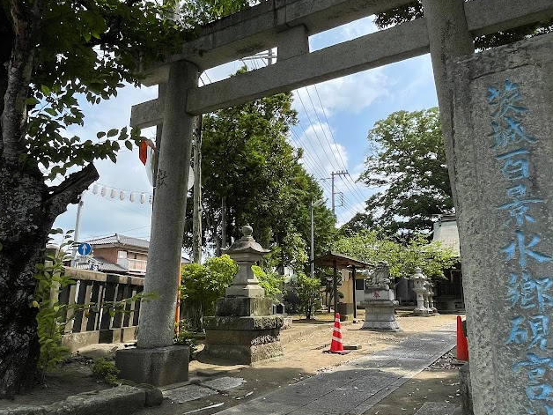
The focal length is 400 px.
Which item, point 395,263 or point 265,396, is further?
point 395,263

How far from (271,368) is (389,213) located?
1053 inches

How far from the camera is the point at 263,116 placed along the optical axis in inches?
719

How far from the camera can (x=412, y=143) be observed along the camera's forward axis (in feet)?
102

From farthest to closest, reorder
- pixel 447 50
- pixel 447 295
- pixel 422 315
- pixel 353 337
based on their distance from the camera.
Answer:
pixel 447 295 → pixel 422 315 → pixel 353 337 → pixel 447 50

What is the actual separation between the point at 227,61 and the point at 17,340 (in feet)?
15.4

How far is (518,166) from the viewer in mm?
2108

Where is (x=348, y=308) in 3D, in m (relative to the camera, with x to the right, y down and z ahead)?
(3.66, 5.14, 20.12)

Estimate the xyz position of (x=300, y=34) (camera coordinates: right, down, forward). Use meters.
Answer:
(0.34, -2.35, 5.51)

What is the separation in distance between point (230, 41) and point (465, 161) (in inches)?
181

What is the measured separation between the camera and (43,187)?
434 cm

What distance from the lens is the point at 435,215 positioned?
99.4 ft

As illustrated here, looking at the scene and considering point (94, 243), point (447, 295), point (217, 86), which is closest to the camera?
point (217, 86)

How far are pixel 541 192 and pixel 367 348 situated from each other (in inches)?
342

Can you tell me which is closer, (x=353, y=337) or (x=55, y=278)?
(x=55, y=278)

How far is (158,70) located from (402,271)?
18.9 meters

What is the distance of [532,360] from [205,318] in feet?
21.8

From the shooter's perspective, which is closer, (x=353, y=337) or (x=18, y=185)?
(x=18, y=185)

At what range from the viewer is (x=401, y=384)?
578cm

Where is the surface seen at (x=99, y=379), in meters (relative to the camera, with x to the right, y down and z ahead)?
(-2.05, 1.99, 4.76)

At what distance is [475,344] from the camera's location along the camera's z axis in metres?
2.06

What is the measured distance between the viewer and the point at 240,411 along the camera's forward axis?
448 centimetres

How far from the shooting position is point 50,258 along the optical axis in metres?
4.52
